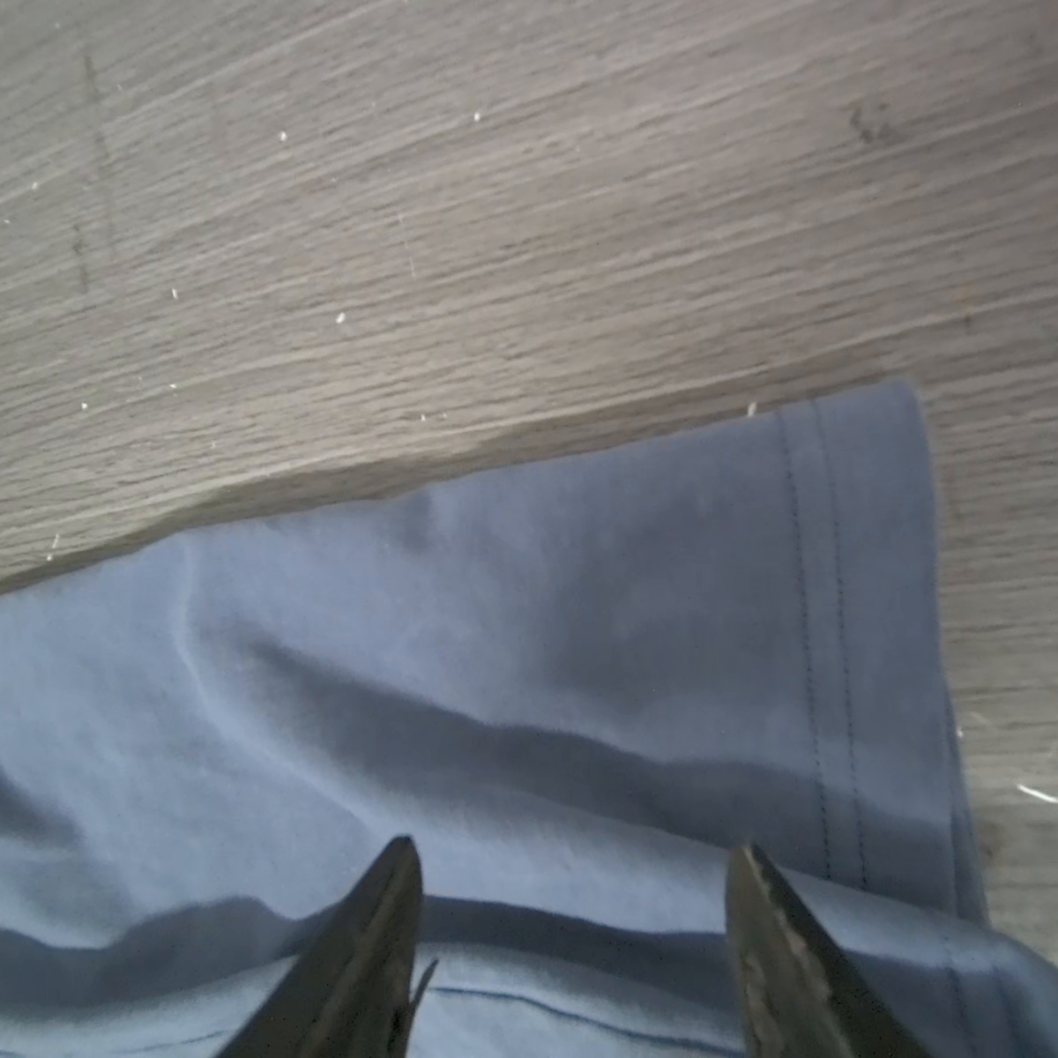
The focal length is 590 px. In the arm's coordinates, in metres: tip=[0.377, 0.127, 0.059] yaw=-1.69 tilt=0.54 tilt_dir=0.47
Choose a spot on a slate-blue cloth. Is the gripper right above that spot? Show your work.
Slate-blue cloth: at (589, 666)
Where the gripper would land: (629, 773)
Gap right in the image ≈ -0.009 m
Gap up in the image ≈ 0.022 m
Image right, in the arm's axes = (cos(yaw), sin(yaw)) = (cos(-1.69), sin(-1.69)) = (-0.119, -0.993)
Image up, in the arm's axes = (-sin(yaw), cos(yaw)) = (0.993, -0.119)
Move = gap right · image right + gap up · image up = -0.009 · (-0.119, -0.993) + 0.022 · (0.993, -0.119) = (0.023, 0.006) m
New position = tip + move = (0.377, 0.127) + (0.023, 0.006) = (0.400, 0.133) m
Length of the move = √(0.023² + 0.006²) = 0.024 m
Lined up (within 0.02 m)? 0.024 ≥ 0.02, so no
